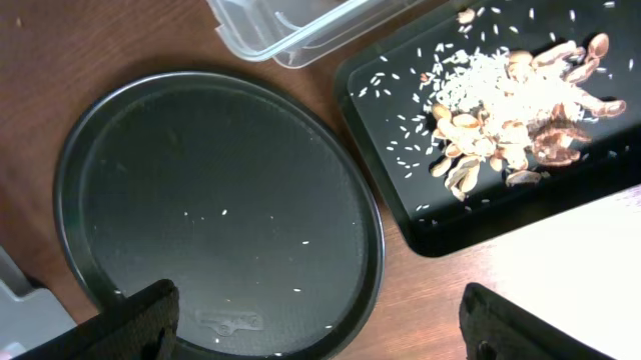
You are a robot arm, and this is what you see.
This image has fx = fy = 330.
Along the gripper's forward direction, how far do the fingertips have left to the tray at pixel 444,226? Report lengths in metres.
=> Around 0.195 m
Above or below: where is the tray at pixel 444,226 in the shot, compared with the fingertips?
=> Above
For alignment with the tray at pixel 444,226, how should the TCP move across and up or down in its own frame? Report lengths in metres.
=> Right by 0.121 m, down by 0.100 m
